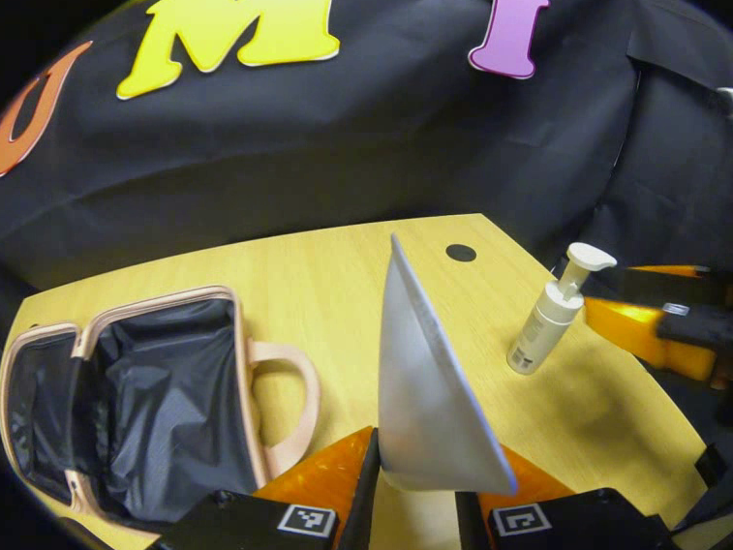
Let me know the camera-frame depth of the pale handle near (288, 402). 27.9 centimeters.
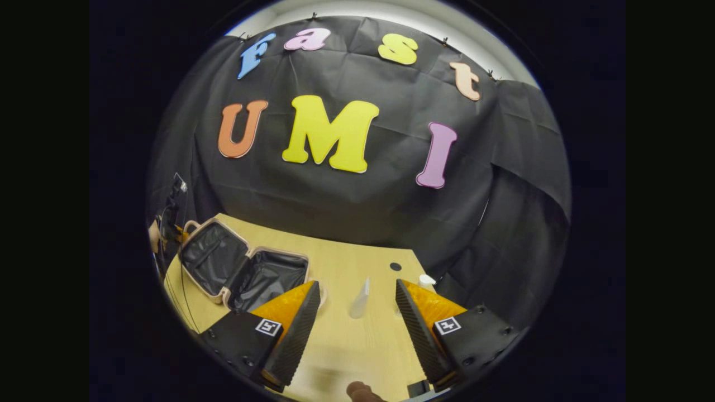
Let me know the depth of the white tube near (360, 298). 40.4 centimeters.
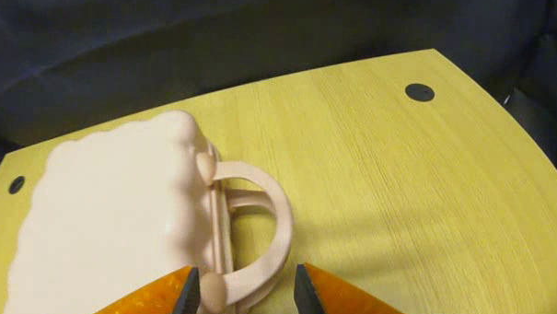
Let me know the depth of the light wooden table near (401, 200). 33.3 centimeters.
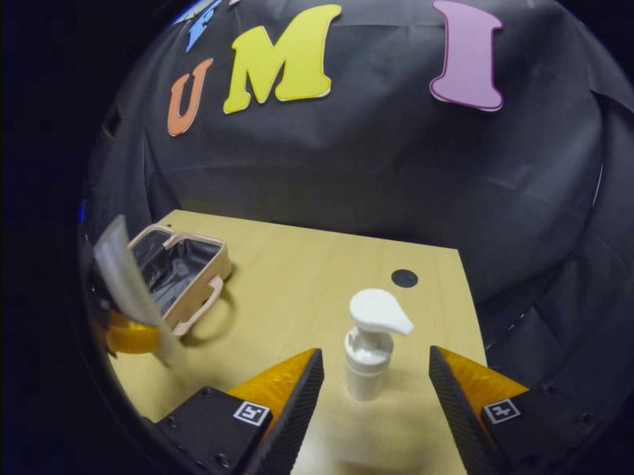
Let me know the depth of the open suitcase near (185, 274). 49.8 centimeters.
